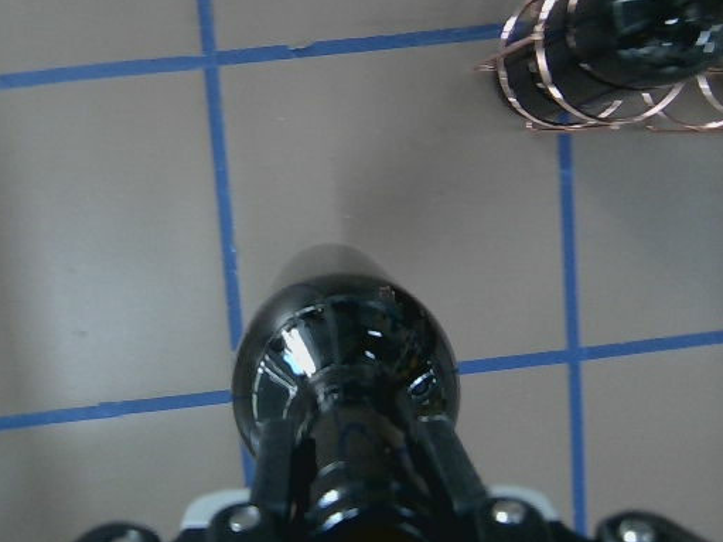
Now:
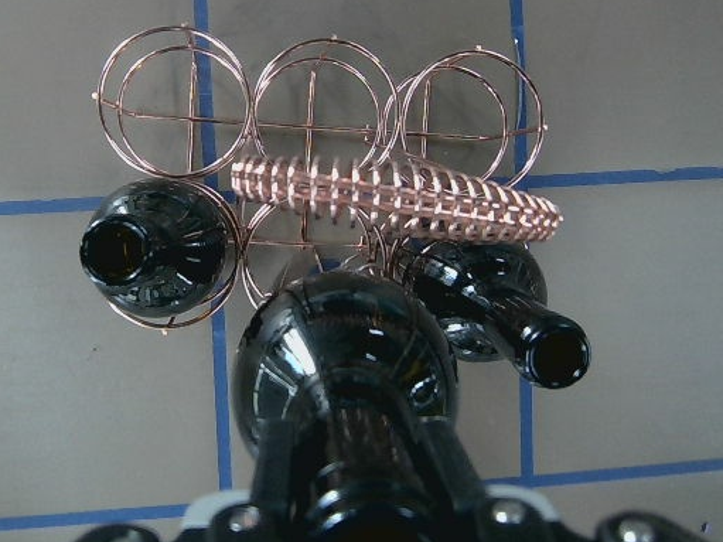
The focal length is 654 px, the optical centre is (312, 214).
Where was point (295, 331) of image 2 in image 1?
moved
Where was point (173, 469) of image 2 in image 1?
[523, 318]
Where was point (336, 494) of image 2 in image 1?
moved
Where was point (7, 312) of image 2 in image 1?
[351, 158]
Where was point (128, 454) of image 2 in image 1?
[476, 305]
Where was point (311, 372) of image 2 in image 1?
moved
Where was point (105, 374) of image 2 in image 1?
[452, 220]
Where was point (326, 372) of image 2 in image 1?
moved
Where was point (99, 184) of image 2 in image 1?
[443, 16]
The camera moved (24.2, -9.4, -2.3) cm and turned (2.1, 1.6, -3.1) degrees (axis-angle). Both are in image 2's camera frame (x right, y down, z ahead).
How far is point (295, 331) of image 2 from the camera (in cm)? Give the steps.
Match in image 1: it moved, so can't triangulate
Depth by eye ≈ 20.7 cm
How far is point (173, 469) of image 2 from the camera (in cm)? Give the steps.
Match in image 1: (523, 318)
Lens distortion: small
With the camera's turn undone = (523, 318) rotated by (-2.1, -1.6, 3.1) degrees = (498, 353)
Parallax in x = 498 - 173 = 325 px
Pixels from centre = 498 - 312 = 186 px
Depth = (focal length · move right - pixels from centre · move ahead) / parallax = (654 · 24.2 - 186 · (-2.3)) / 325 = (15826.8 - (-427.8)) / 325 = 16254.6 / 325 = 50.0 cm
